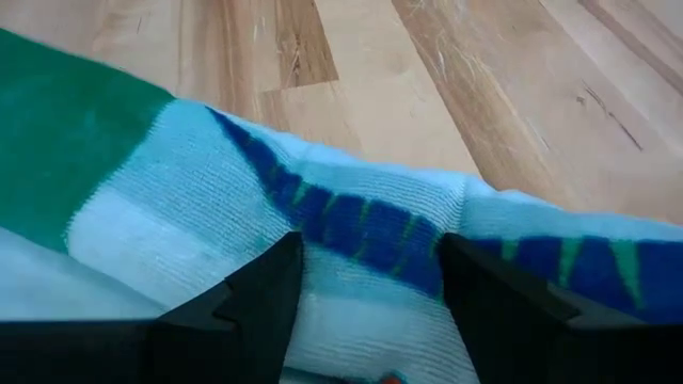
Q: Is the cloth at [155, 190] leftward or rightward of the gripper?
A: Left!
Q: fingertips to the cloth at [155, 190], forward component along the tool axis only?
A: That'd be 1.6 cm.
